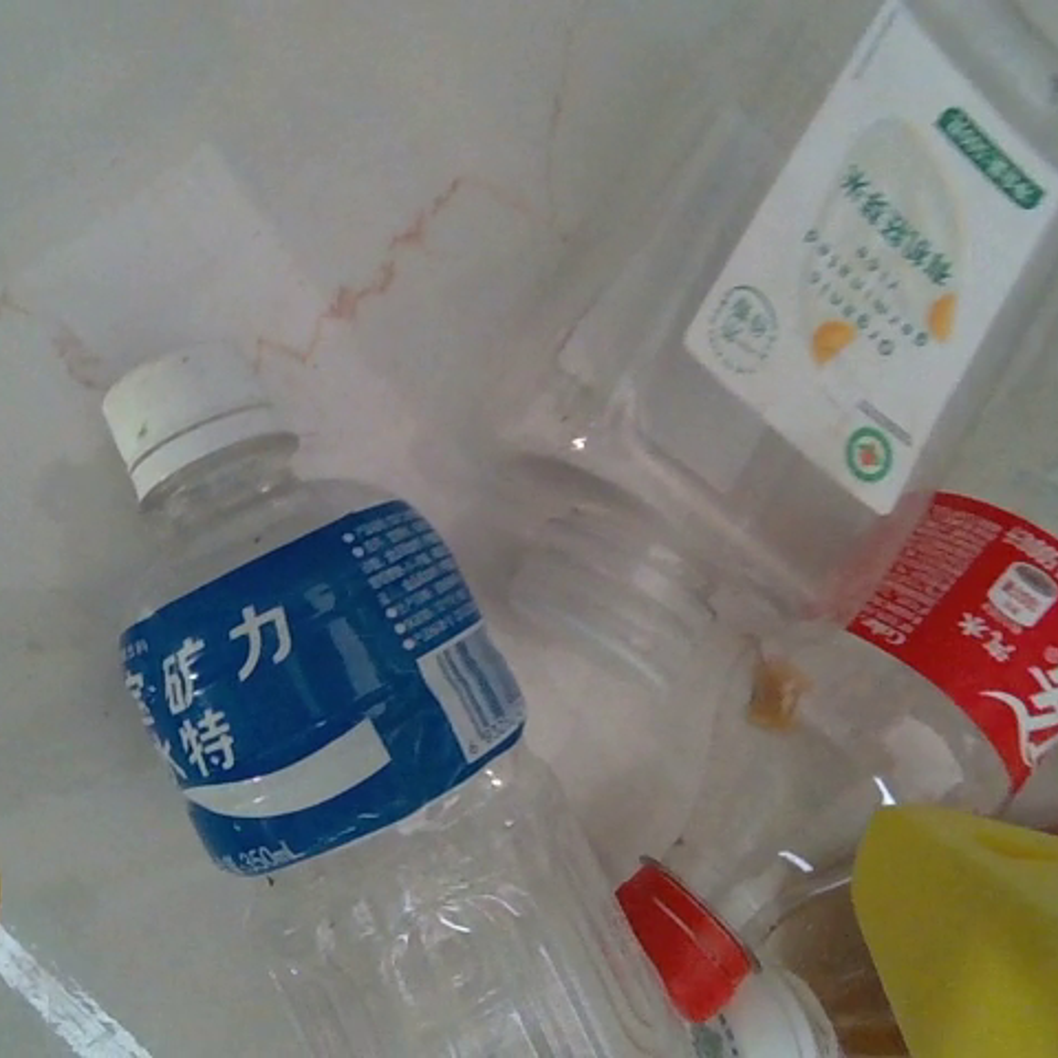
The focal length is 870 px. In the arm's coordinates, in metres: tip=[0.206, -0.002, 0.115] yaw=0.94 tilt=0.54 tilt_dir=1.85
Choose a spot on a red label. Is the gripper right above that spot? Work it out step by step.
Red label: at (988, 607)
Spot straight below the gripper: (331, 751)
Gap right in the image ≈ 0.143 m
Gap up in the image ≈ 0.014 m
Image right, in the arm's axes = (cos(yaw), sin(yaw)) = (cos(0.94), sin(0.94)) = (0.590, 0.808)
Image up, in the arm's axes = (-sin(yaw), cos(yaw)) = (-0.808, 0.590)
Move = gap right × image right + gap up × image up = 0.143 × (0.590, 0.808) + 0.014 × (-0.808, 0.590) = (0.073, 0.124) m
Goal = tip + move = (0.206, -0.002) + (0.073, 0.124) = (0.279, 0.122) m
Distance to move = √(0.073² + 0.124²) = 0.144 m
Lined up (within 0.02 m)? 0.144 ≥ 0.02, so no
